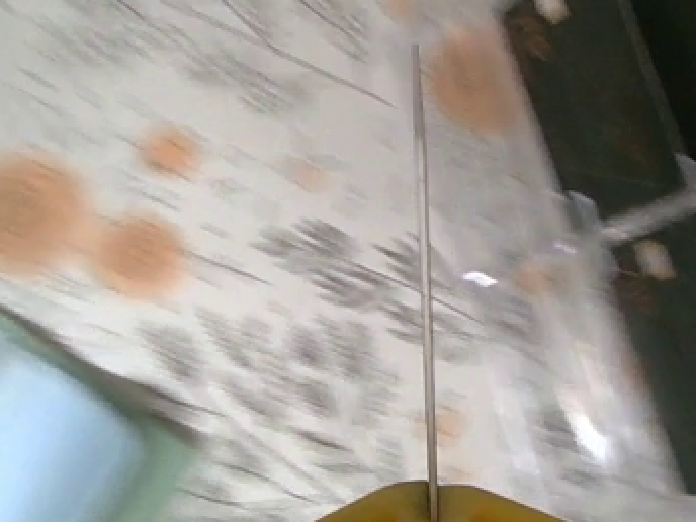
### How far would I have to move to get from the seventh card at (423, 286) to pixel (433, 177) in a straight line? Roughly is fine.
~4 cm

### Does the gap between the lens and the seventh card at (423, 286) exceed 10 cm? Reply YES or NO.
YES

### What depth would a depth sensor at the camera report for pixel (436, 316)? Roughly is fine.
~28 cm

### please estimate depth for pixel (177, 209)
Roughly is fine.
~28 cm

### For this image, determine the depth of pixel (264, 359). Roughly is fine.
~28 cm

